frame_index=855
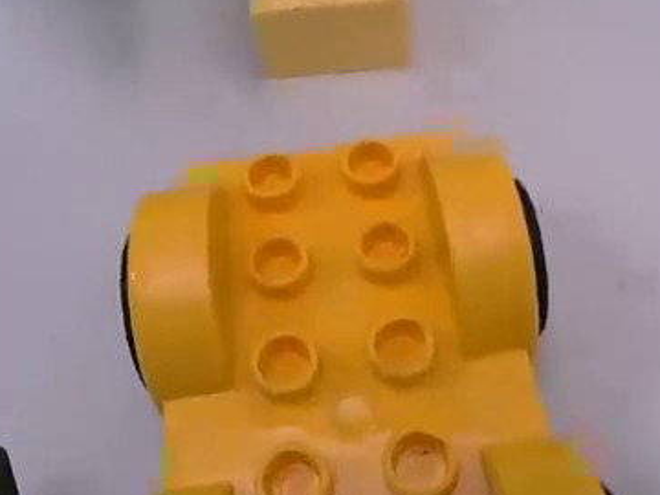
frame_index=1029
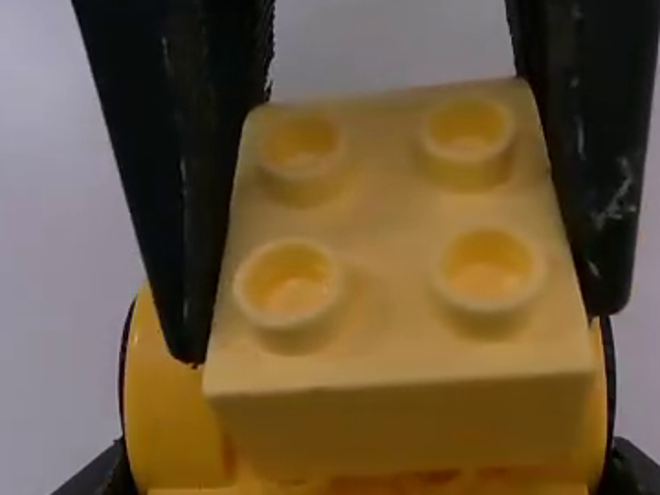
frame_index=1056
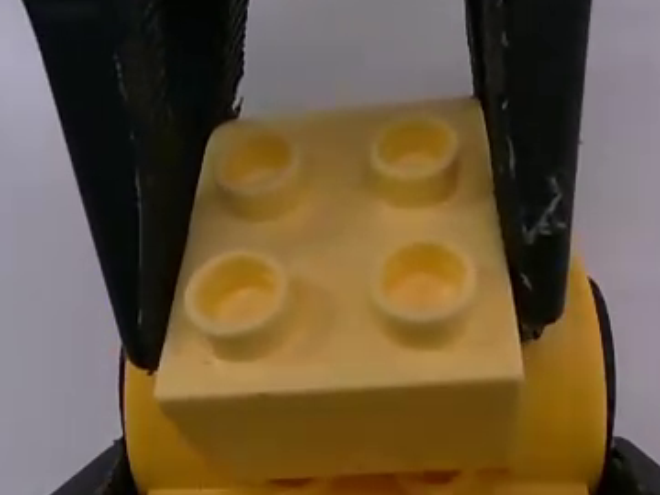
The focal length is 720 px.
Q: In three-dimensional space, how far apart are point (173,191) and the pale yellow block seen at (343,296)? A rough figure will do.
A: 20 millimetres
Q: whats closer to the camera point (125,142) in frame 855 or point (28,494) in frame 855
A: point (28,494) in frame 855
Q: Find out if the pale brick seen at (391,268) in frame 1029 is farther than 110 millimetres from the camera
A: no
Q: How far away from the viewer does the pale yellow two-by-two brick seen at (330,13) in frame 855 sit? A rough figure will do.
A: 145 millimetres
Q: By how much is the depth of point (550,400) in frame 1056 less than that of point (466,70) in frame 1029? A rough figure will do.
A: 79 millimetres
